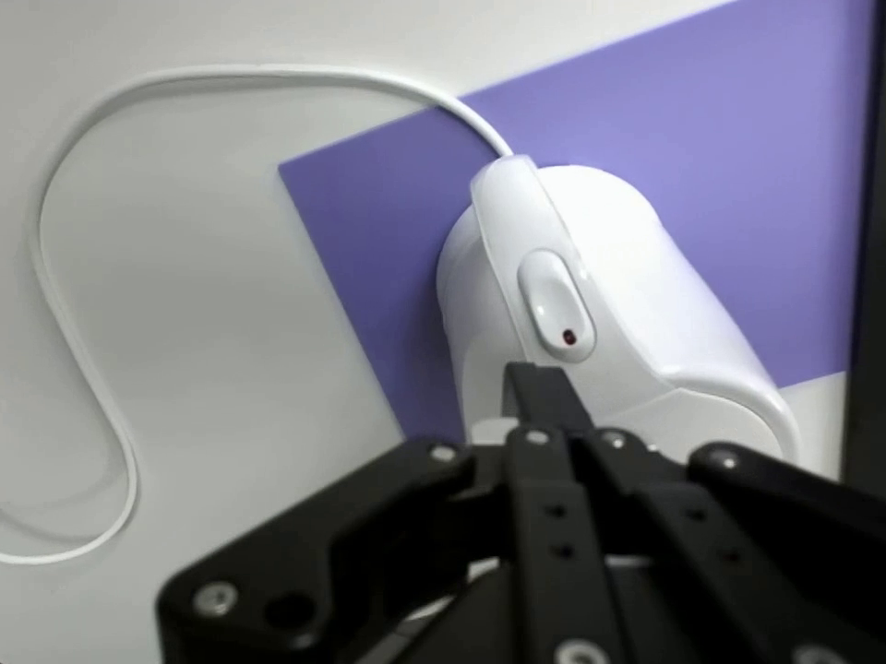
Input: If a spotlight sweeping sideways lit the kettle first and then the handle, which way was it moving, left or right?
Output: left
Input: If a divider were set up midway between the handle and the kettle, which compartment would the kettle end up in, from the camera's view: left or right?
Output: right
